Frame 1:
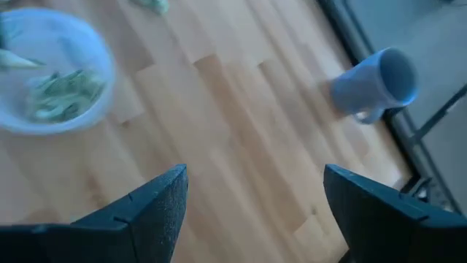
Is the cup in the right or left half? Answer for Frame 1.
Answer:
right
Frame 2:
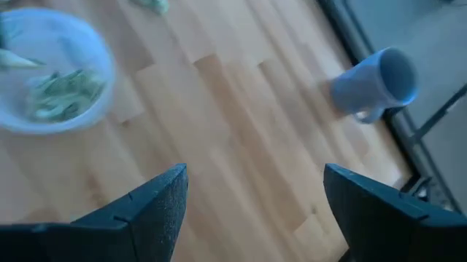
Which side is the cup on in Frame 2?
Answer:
right
